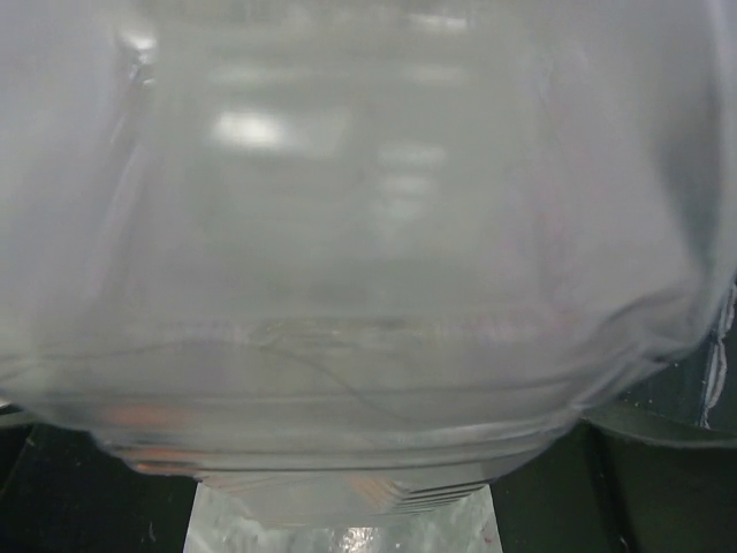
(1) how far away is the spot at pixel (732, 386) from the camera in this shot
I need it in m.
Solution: Around 0.356 m.
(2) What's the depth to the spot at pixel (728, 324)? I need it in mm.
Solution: Around 376 mm.
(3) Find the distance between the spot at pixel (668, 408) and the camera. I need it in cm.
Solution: Around 33.7 cm.
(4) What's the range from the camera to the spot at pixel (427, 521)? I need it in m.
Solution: Around 0.280 m.
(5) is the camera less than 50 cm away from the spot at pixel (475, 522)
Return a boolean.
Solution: True
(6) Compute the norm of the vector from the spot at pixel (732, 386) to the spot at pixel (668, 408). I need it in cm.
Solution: Around 6.9 cm.
